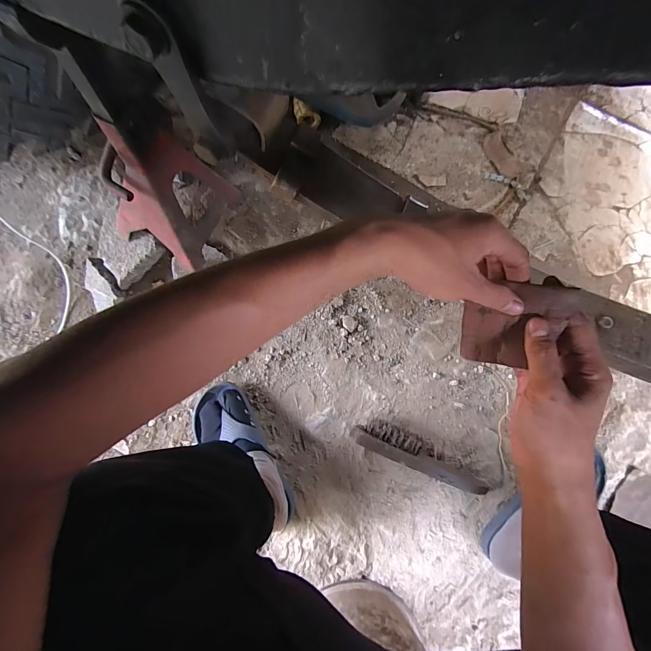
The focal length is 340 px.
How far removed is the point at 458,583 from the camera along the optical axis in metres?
0.56

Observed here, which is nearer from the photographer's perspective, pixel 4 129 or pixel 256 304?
pixel 256 304

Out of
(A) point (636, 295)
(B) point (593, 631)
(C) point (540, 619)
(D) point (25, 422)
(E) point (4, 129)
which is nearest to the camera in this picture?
(D) point (25, 422)

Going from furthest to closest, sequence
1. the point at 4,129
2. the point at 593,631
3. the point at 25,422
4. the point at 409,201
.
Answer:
the point at 4,129
the point at 409,201
the point at 593,631
the point at 25,422

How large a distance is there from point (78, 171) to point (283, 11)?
0.70 metres

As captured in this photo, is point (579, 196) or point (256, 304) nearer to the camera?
point (256, 304)

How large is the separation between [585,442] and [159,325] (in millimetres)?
293

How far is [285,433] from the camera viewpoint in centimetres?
59.5

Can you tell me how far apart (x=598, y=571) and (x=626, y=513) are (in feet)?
1.59

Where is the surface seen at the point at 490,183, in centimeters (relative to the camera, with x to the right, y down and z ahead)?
(33.8, -29.1, 69.0)

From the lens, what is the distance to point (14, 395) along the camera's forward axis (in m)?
0.13

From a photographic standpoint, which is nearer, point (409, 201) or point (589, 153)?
point (409, 201)

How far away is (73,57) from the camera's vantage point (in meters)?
0.31

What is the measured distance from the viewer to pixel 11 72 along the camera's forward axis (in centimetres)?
49.7

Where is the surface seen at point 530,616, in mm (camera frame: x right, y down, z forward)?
(159, 225, 260)

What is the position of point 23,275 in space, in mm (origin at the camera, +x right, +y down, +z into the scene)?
(-588, -98, 657)

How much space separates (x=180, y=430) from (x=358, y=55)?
60.5cm

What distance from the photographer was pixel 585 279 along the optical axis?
674mm

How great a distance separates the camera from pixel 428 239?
220mm

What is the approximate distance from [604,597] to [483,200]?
0.64 m

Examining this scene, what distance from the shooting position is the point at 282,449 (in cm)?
59.0

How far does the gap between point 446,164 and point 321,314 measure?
40.7 centimetres

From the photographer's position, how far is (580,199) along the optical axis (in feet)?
2.27
